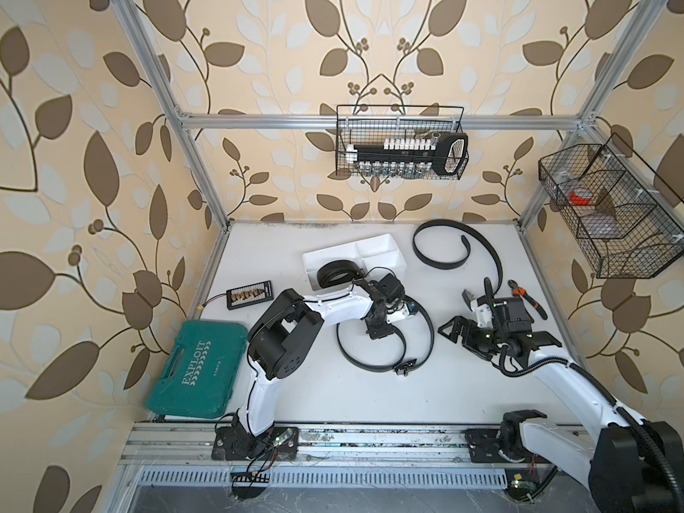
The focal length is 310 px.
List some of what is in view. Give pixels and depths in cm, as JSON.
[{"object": "black belt front loop", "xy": [333, 273], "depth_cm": 95.5}, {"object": "black bit holder box", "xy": [240, 298], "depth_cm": 99.7}, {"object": "green plastic tool case", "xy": [202, 386], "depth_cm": 80.6}]
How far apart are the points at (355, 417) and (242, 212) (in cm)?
84.8
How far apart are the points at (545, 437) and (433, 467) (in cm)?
27.4
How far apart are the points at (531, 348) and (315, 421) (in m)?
0.534
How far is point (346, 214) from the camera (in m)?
1.241
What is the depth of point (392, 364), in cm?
86.9
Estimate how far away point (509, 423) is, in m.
0.670
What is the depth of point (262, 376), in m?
0.553
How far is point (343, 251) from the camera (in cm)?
107.5
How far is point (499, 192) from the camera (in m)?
1.153
